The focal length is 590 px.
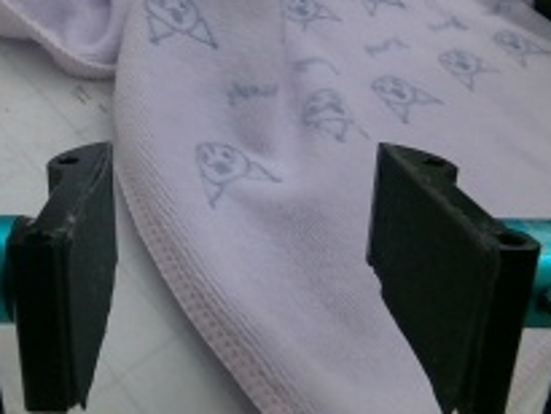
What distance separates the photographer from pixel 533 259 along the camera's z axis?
0.247ft

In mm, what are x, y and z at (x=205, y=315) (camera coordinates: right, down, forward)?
(-18, 27, 146)

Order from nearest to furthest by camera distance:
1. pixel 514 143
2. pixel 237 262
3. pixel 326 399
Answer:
pixel 326 399
pixel 237 262
pixel 514 143

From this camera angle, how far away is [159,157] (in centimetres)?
16.8

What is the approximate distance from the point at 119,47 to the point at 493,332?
0.550 feet

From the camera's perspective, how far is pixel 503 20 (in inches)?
12.88

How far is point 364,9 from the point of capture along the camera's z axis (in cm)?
28.3

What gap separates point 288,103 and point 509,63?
138 millimetres

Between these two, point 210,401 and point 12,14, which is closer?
point 210,401

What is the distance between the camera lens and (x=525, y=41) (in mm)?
317

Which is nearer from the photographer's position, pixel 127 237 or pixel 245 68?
pixel 127 237

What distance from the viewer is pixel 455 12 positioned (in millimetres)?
315

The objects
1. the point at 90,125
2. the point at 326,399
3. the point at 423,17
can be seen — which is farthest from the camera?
the point at 423,17

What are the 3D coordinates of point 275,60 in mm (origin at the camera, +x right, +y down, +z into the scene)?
(-1, -55, 216)

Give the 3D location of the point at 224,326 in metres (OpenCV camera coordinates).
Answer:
(-0.013, 0.029, 0.144)

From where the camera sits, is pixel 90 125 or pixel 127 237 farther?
pixel 90 125

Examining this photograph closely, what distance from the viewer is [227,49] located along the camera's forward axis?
206 mm

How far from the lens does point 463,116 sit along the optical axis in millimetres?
254

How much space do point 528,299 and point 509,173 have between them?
6.81 inches

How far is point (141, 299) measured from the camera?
0.149 metres

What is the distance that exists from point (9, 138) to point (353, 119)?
0.124 metres

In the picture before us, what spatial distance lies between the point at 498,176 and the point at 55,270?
20.0cm

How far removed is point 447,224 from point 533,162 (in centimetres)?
18.3
